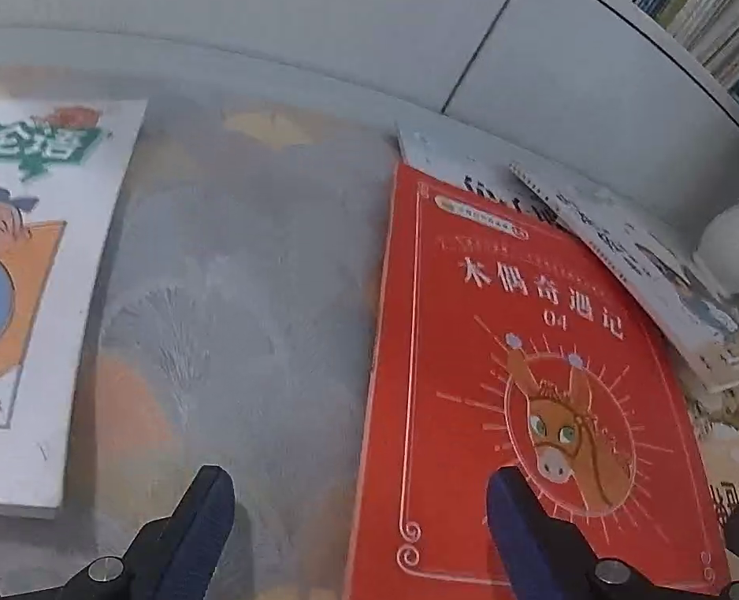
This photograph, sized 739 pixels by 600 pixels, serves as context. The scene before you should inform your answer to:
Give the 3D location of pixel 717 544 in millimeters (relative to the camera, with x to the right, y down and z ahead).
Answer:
(148, 97, 144)

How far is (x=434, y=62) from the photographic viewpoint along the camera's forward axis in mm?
372

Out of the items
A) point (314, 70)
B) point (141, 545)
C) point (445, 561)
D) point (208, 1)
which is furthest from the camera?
point (314, 70)

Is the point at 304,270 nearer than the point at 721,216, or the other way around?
the point at 304,270

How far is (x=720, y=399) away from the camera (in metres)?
0.24

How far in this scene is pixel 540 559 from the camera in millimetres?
76

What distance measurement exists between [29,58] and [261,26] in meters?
0.17

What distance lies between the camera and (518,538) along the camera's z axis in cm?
8.9

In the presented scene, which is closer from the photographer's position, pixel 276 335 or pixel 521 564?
pixel 521 564

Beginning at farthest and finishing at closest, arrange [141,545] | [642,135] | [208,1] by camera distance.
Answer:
[642,135]
[208,1]
[141,545]

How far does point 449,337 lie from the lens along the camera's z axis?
178mm

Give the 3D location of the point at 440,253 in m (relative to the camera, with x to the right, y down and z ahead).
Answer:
(0.032, -0.021, 0.213)

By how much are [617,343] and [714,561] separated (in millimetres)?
115

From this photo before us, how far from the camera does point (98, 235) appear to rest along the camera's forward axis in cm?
15.6

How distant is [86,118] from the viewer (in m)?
0.20

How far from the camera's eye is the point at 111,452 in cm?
11.1

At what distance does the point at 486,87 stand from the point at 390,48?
9.5 centimetres

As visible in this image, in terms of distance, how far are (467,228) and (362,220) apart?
53mm

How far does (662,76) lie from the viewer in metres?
0.38

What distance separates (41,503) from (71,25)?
36.5 centimetres

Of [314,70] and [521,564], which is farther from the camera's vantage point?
[314,70]

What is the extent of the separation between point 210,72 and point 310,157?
4.70 inches

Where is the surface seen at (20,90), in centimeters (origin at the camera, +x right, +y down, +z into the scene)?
(-19.8, -12.8, 20.7)
